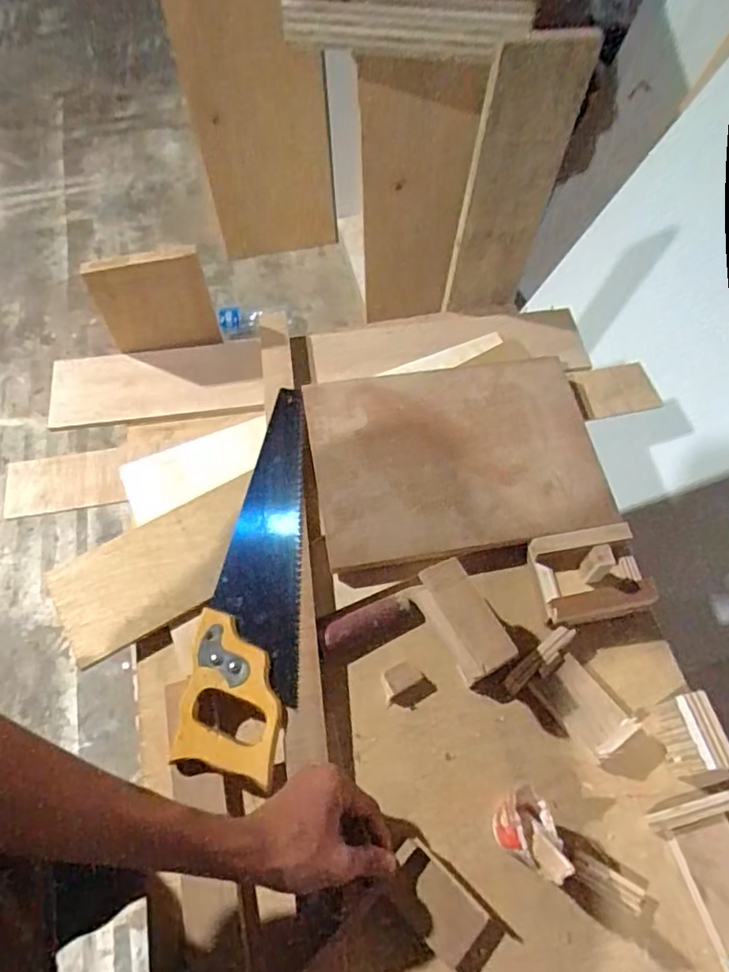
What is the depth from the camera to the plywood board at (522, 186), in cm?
70.2
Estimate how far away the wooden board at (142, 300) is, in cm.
72.7
